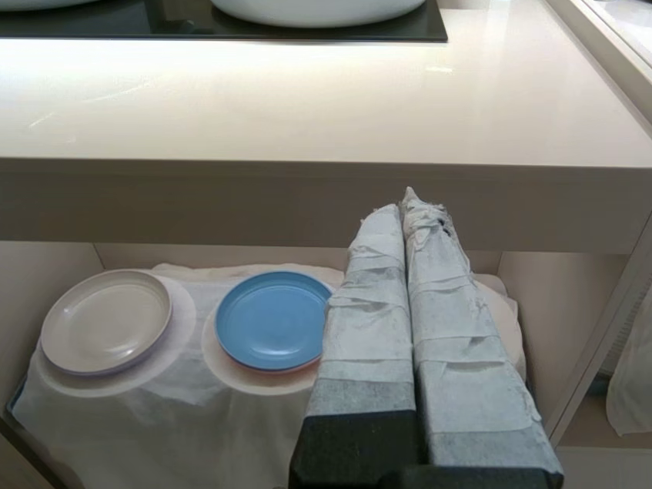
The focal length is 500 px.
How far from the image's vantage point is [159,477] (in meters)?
0.701

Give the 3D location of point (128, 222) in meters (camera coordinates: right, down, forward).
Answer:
(-0.174, -0.020, 0.450)

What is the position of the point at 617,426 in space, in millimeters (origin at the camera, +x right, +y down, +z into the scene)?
(429, 268, 694)

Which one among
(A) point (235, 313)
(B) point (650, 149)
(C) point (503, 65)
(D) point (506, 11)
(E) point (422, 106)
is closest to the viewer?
(B) point (650, 149)

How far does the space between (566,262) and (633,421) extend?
0.309m

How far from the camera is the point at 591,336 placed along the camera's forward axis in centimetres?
51.7

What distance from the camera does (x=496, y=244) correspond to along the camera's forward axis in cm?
42.9

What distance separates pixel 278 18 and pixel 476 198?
351 mm

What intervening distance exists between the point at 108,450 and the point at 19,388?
0.179 meters

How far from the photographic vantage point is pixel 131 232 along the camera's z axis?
0.461 m

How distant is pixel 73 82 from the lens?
514mm

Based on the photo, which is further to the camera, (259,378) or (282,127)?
(259,378)

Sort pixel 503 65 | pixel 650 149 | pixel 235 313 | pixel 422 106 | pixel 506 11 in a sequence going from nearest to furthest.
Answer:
1. pixel 650 149
2. pixel 422 106
3. pixel 503 65
4. pixel 506 11
5. pixel 235 313

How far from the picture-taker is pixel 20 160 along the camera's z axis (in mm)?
412

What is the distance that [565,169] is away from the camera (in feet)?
1.205

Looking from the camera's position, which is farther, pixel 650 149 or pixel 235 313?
pixel 235 313

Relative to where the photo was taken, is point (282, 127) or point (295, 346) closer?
point (282, 127)

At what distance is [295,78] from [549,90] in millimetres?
250

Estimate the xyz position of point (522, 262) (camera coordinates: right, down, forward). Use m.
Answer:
(0.309, 0.028, 0.758)

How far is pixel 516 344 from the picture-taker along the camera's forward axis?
71.0 centimetres

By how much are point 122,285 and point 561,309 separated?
0.668m

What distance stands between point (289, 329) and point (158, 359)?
192mm

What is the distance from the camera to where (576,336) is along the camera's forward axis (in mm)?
554
